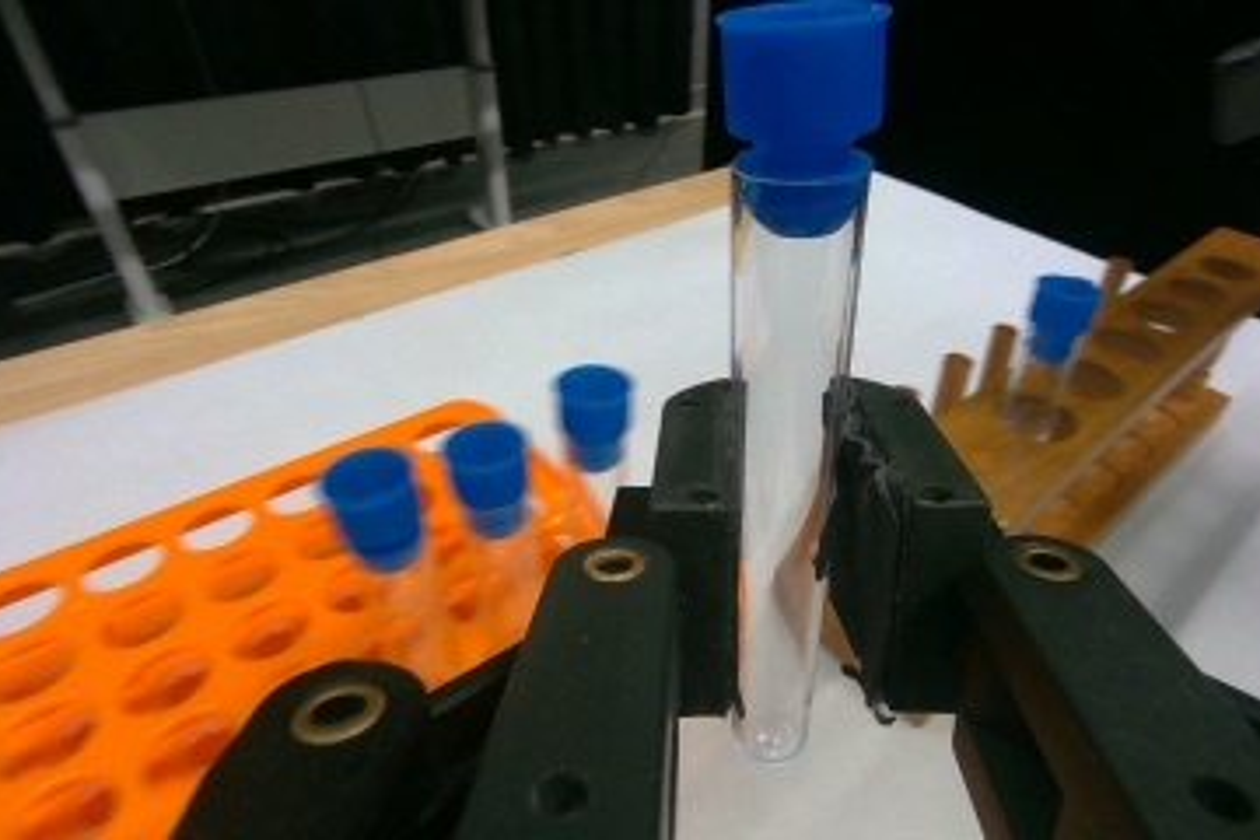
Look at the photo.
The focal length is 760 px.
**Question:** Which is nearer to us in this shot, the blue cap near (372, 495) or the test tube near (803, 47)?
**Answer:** The test tube

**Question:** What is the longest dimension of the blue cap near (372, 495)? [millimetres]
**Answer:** 22 mm

